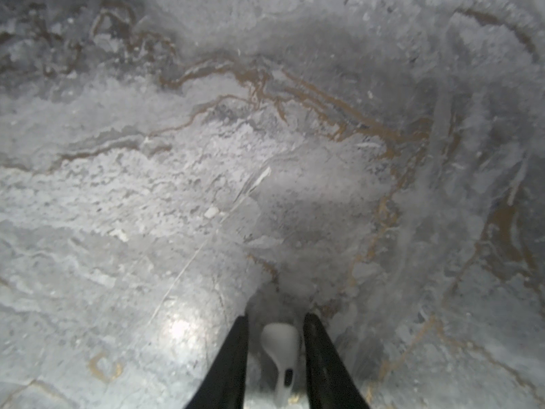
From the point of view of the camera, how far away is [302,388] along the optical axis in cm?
9.9

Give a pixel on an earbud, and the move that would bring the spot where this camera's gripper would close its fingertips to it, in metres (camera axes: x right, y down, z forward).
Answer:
(279, 347), offset (0.002, 0.005, -0.004)

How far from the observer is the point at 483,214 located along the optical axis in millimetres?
95

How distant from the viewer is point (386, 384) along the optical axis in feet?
0.321

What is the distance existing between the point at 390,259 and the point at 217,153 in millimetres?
85

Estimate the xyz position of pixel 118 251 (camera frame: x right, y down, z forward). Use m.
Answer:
(-0.067, 0.019, 0.101)

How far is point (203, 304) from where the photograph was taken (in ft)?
0.328

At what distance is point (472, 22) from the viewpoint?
93 mm

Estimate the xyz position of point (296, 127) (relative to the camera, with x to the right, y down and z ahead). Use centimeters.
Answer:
(1.0, -3.1, 9.7)

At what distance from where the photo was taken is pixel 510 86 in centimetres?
9.3

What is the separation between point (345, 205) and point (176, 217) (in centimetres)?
7.2

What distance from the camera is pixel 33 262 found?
102 millimetres

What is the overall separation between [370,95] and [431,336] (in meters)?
0.099

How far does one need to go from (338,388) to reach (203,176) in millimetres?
82

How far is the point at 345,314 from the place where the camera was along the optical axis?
98 mm
